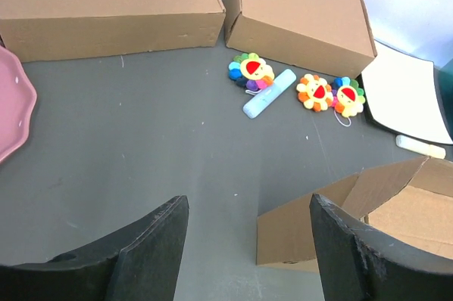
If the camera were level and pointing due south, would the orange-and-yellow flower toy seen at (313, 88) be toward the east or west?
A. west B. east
A
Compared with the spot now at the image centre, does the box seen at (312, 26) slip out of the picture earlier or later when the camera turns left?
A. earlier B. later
A
